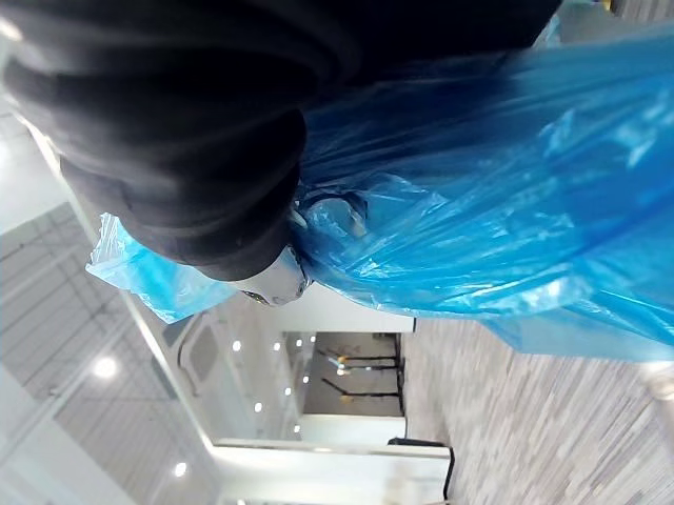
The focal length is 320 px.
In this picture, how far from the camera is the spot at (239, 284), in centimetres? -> Approximately 8.7 centimetres.
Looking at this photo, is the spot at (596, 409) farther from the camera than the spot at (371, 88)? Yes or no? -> Yes
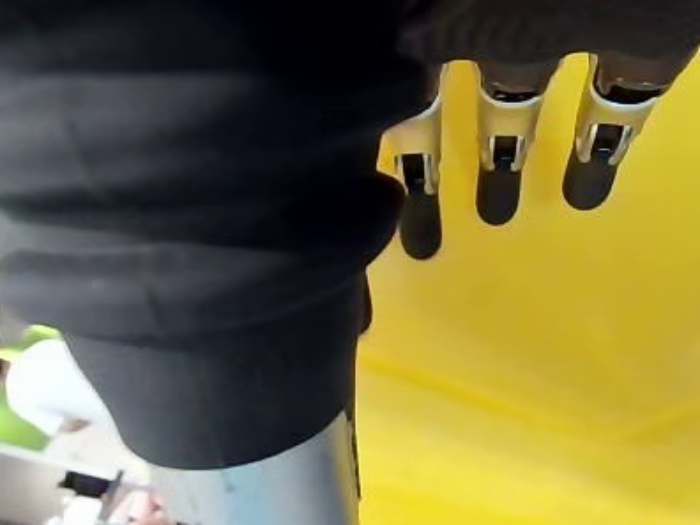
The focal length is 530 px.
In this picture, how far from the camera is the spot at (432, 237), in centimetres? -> Approximately 15.3 centimetres.
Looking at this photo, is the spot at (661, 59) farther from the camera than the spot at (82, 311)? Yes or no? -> Yes
